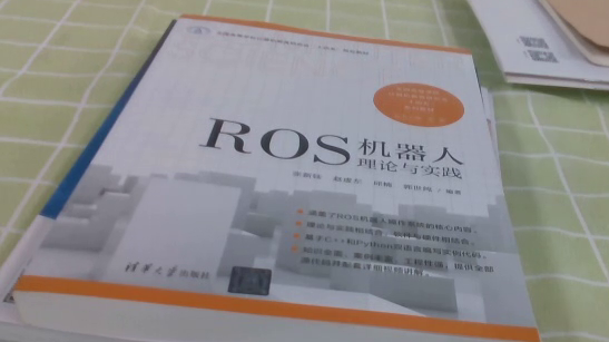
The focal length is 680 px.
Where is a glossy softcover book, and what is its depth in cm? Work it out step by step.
Position in the image: (334, 181)
Edges: (69, 173), (513, 238)
Apparent span = √((513 − 69)² + (238 − 173)²) = 449 px
Actual span ≈ 19.7 cm
Distance = focal length × actual span ÷ apparent span = 680 × 19.7 ÷ 449 = 29.8 cm
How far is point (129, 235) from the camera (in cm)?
27.2
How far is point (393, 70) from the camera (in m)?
0.398
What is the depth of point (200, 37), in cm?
41.5
